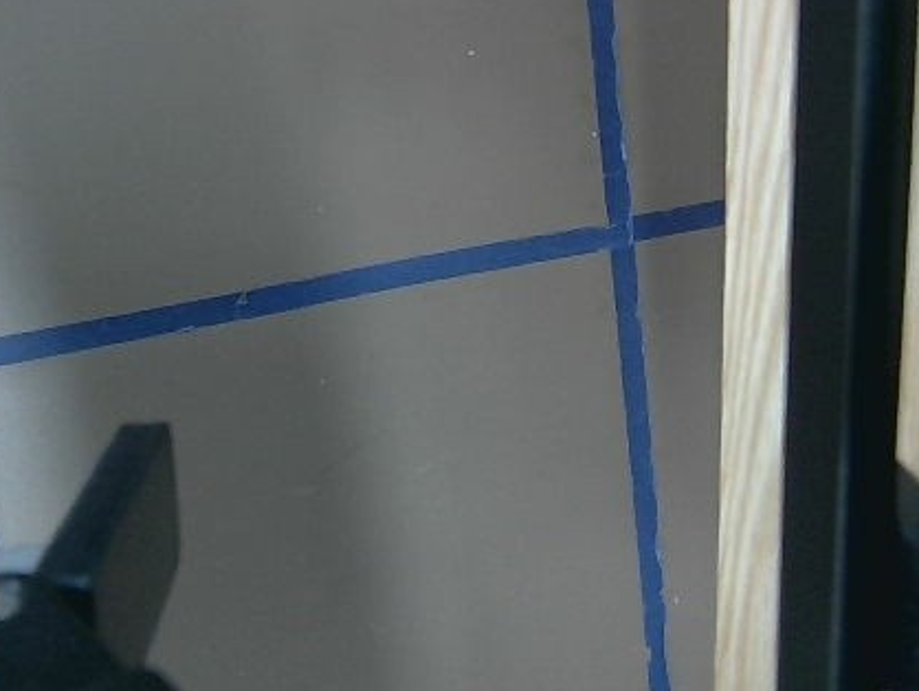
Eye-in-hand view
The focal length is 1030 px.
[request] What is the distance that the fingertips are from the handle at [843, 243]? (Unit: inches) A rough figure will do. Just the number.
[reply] 3
